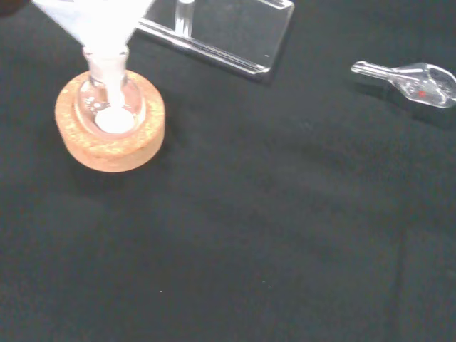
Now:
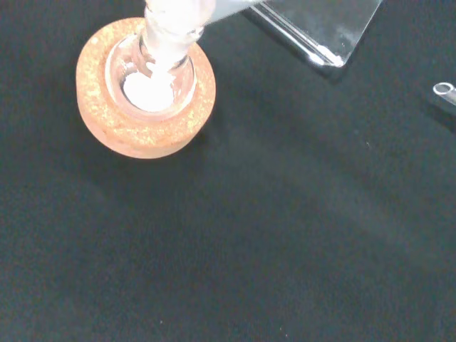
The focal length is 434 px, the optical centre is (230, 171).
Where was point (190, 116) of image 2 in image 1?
[147, 127]
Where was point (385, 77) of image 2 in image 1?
[309, 71]
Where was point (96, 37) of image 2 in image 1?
[66, 89]
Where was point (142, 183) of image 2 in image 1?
[124, 190]
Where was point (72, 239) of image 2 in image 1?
[77, 242]
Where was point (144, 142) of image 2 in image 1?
[114, 153]
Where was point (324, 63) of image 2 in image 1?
[254, 71]
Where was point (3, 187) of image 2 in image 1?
[17, 214]
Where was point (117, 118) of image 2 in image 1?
[91, 140]
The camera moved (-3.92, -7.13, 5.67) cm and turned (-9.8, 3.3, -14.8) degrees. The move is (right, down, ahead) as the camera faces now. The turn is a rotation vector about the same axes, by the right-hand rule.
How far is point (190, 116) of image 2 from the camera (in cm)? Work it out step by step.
Same point in image 1: (147, 127)
Lens distortion: small
Without the rotation = (147, 127) rotated by (9.8, -3.3, 14.8) degrees = (142, 25)
Parallax in y = 25 - 116 = -91 px
Pixels from centre = 25 - 171 = -146 px
Depth = (focal length × move down - pixels from centre × move ahead) / parallax = (434 × (-7.13) - (-146) × 5.67) / (-91) = (-3094.42 - (-827.82)) / (-91) = -2266.6 / (-91) = 24.9 cm
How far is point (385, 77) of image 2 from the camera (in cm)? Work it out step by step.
Same point in image 1: (309, 71)
Lens distortion: small
Without the rotation = (309, 71) rotated by (9.8, -3.3, 14.8) degrees = (321, 13)
Parallax in x = 321 - 385 = -64 px
Pixels from centre = 321 - 230 = 91 px
Depth = (focal length × move right - pixels from centre × move ahead) / parallax = (434 × (-3.92) - 91 × 5.67) / (-64) = (-1701.28 - 515.97) / (-64) = -2217.25 / (-64) = 34.6 cm
